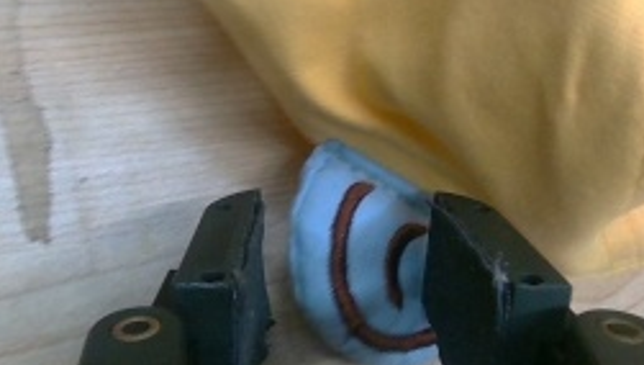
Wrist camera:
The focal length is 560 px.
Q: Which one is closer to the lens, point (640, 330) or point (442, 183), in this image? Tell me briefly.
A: Going with point (640, 330).
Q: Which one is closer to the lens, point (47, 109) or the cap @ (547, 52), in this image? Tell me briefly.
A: Going with the cap @ (547, 52).
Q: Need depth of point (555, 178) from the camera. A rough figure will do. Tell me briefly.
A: Around 102 millimetres.
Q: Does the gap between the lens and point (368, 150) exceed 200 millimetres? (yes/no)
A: no
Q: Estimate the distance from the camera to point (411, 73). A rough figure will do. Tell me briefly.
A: Roughly 108 millimetres.
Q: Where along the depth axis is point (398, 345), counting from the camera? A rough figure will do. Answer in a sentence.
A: It's about 113 millimetres away.
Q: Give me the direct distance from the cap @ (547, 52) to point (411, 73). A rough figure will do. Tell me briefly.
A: About 24 millimetres.
